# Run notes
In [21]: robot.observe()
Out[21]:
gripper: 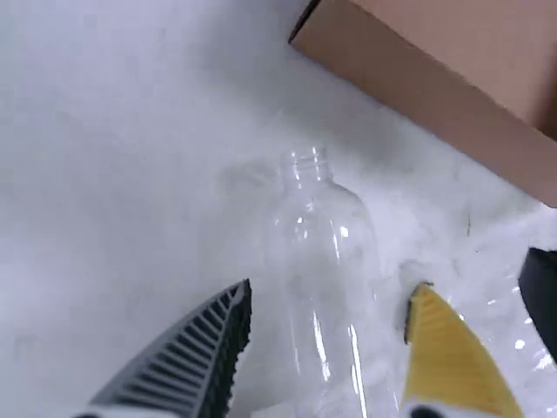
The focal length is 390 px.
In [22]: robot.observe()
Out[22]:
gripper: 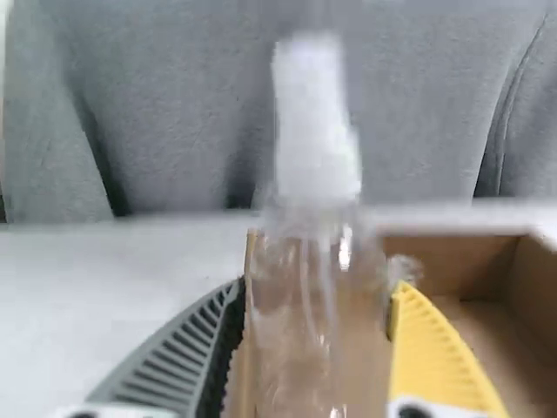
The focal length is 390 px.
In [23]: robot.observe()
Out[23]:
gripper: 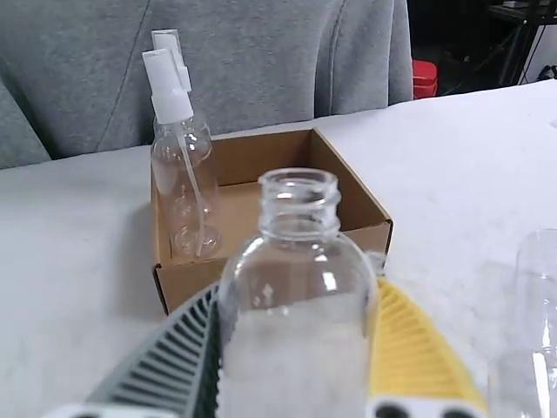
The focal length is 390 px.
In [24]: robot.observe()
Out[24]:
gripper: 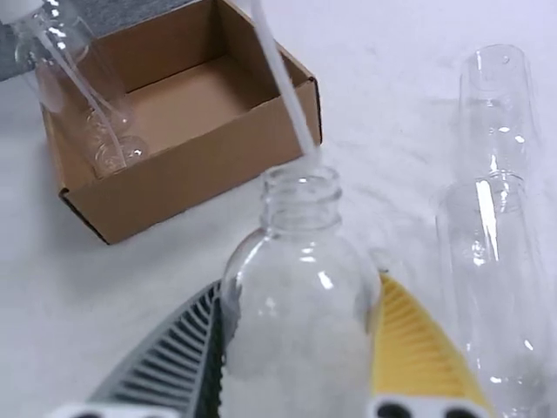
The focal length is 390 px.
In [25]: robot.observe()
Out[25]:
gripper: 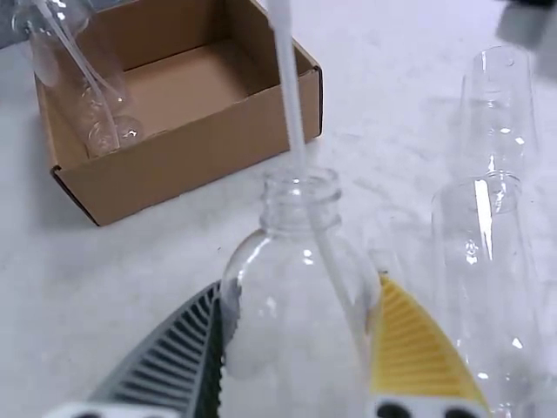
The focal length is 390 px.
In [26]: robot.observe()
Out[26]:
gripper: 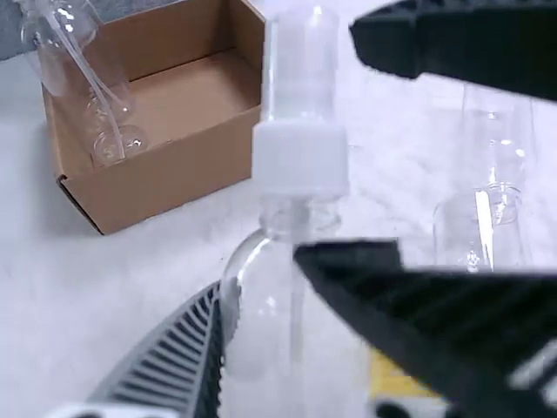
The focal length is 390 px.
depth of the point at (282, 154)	88 mm
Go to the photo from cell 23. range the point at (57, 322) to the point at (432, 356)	254 mm
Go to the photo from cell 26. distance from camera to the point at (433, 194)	242 mm
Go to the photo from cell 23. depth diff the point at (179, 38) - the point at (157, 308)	129 mm
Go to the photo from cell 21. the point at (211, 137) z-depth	160 mm
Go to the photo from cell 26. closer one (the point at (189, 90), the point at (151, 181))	The point at (151, 181)
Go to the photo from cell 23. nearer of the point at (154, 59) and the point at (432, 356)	The point at (432, 356)
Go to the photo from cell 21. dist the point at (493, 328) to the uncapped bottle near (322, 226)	107 mm
